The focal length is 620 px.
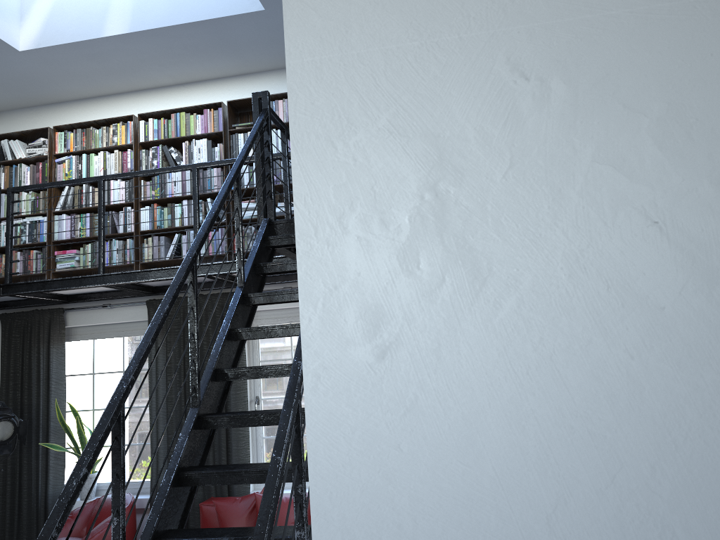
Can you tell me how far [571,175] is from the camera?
873mm

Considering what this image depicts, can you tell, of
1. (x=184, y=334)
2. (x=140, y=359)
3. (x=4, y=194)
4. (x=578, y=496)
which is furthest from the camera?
(x=4, y=194)

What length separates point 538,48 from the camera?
910mm

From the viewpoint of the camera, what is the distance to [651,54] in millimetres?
880

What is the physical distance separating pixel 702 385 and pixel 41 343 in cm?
628

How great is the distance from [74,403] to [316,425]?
5.99 m

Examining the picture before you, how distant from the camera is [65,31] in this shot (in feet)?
17.5

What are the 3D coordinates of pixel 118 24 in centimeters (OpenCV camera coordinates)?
(-204, -186, 526)

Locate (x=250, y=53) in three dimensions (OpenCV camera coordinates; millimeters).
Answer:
(-1005, -1764, 5725)

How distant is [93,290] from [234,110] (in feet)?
7.05

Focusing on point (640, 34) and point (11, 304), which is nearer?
point (640, 34)

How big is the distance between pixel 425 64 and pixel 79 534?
18.4 feet

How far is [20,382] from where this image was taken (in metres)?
5.90

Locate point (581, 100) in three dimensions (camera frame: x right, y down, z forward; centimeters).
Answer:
(31, -21, 89)

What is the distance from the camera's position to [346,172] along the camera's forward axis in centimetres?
93

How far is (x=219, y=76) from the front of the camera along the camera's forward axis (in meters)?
6.14

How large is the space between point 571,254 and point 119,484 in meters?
1.59

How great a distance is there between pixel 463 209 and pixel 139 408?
5753mm

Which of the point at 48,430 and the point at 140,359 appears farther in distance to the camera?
the point at 48,430

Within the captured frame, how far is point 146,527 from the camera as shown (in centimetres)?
202

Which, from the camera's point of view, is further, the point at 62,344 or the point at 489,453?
the point at 62,344

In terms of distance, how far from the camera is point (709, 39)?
0.87 metres

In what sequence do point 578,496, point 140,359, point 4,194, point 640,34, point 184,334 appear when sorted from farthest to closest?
point 4,194 > point 184,334 > point 140,359 > point 640,34 > point 578,496
